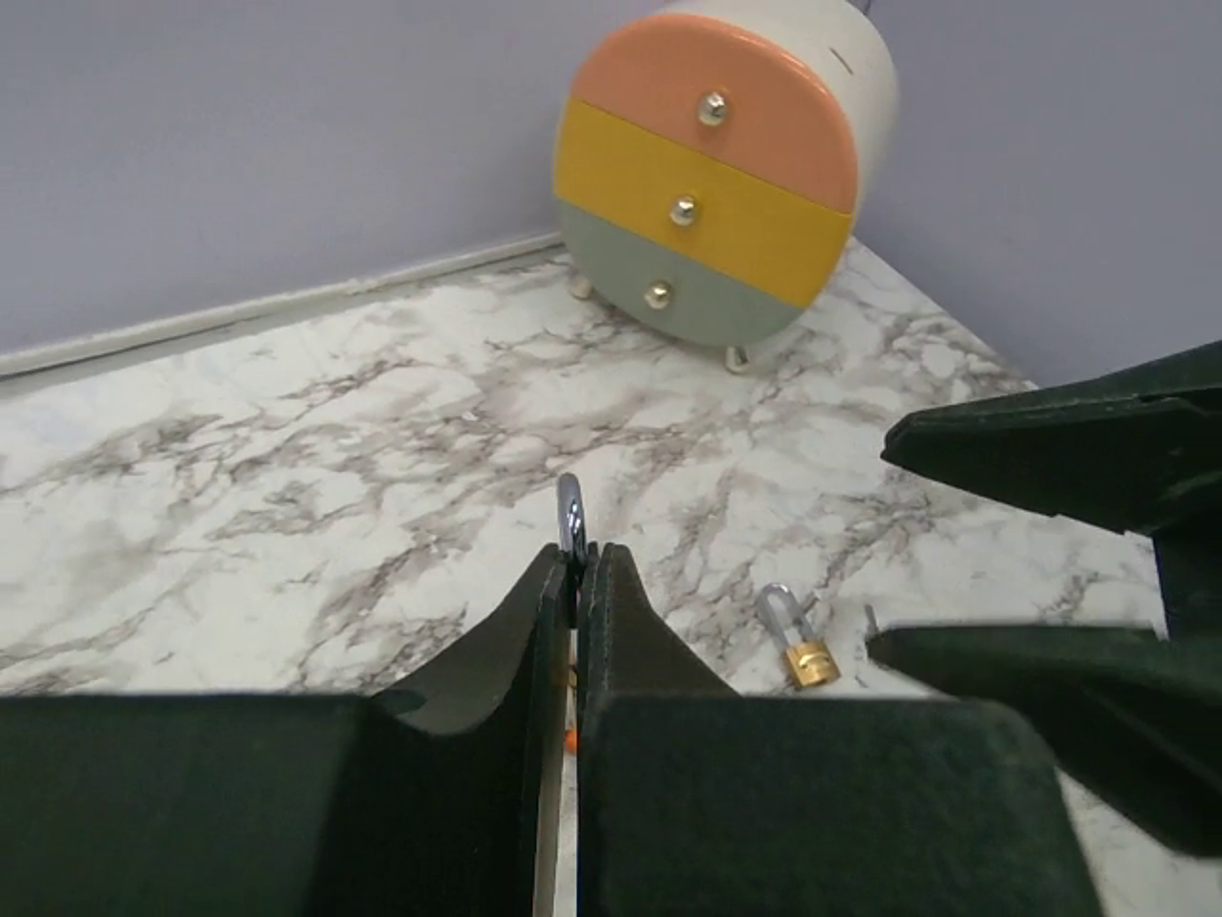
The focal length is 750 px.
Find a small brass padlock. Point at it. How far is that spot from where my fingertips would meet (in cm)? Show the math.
Where the fingertips would meet: pixel (581, 562), depth ≈ 14.9 cm
Small brass padlock: pixel (812, 667), depth ≈ 46.7 cm
Forward = object depth - fingertip depth = 46.7 - 14.9 = 31.8 cm
Right of the fingertips ≈ 12.9 cm
Down from the fingertips ≈ 10.6 cm
Straight-line distance = √(forward² + right² + down²) = √(31.8² + 12.9² + 10.6²) = 35.9 cm
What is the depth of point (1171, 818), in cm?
15.0
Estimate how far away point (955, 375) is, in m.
0.71
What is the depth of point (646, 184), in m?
0.55
